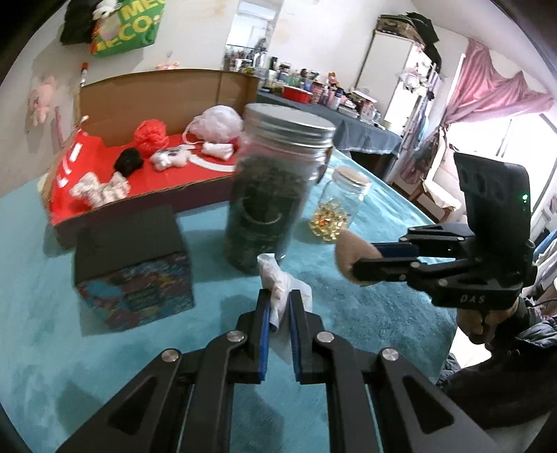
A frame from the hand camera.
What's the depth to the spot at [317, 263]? 0.206m
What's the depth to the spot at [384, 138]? 1.219m
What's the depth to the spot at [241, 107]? 0.396m
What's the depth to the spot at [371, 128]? 1.070m
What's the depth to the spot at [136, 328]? 0.116m
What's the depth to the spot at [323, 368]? 0.067m
